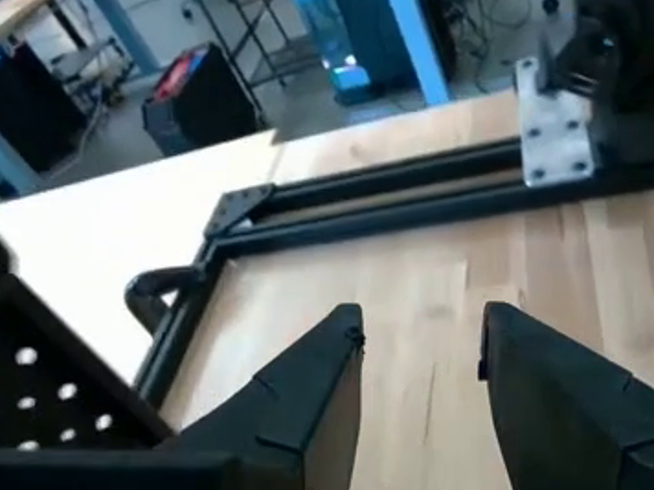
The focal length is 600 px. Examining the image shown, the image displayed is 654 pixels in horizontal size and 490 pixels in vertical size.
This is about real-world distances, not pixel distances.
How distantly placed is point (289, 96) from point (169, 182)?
2157 mm

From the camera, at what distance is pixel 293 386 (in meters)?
0.073

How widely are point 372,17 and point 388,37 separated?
0.323ft

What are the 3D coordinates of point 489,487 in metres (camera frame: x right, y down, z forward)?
(0.088, 0.130, 0.316)

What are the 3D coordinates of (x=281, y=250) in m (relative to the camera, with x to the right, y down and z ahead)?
(-0.039, 0.005, 0.543)

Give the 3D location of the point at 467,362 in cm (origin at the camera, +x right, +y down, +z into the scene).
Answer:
(9.0, 7.5, 37.7)

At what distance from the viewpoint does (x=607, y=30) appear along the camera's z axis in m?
0.334

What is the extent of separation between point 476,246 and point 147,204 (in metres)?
0.431

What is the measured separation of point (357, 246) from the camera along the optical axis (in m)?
0.504

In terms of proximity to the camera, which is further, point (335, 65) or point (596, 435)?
point (335, 65)

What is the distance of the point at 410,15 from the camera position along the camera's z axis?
1.995 meters

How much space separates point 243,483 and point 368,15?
2.334 metres

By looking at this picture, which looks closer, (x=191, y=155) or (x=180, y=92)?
(x=191, y=155)

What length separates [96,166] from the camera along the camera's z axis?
305.1 centimetres

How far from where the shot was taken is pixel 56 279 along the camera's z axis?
68.6 cm

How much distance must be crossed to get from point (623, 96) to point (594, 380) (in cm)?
36.0

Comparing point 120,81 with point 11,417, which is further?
point 120,81

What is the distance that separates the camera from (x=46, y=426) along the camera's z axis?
9.99 inches

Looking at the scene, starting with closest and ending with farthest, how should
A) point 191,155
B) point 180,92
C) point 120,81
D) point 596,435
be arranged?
point 596,435 → point 191,155 → point 180,92 → point 120,81

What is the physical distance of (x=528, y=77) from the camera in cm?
54.0

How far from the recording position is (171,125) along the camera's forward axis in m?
2.329

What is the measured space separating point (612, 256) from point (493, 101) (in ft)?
0.772

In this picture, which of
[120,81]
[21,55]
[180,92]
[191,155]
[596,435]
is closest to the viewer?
[596,435]
